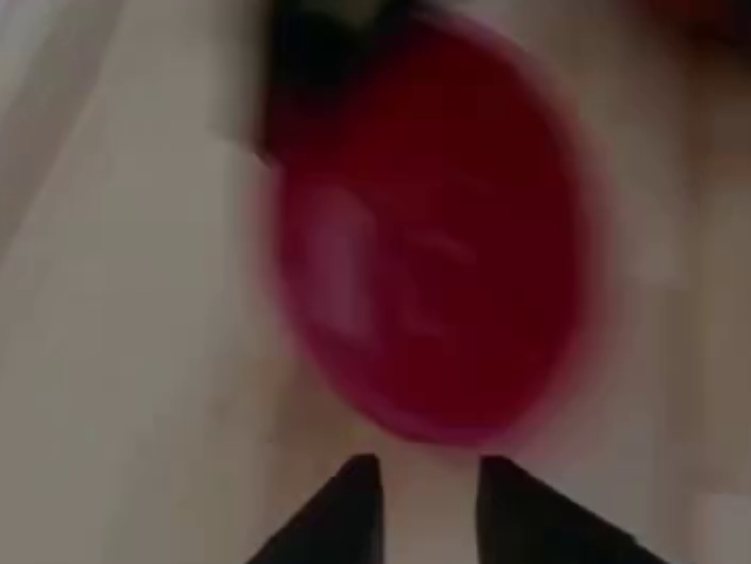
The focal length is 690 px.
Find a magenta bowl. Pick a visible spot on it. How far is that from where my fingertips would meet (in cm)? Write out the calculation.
Where the fingertips would meet: at (443, 493), depth: about 11.0 cm
Magenta bowl: at (428, 228), depth: about 17.7 cm
Ahead = object depth - fingertip depth = 17.7 - 11.0 = 6.7 cm
Right of the fingertips: about 0.3 cm
Down from the fingertips: about -5.6 cm
Distance = sqrt(ahead^2 + right^2 + down^2) = sqrt(6.7^2 + 0.3^2 + (-5.6)^2) = 8.7 cm
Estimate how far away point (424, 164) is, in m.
0.17
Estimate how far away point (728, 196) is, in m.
0.29
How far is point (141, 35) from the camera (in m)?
0.30
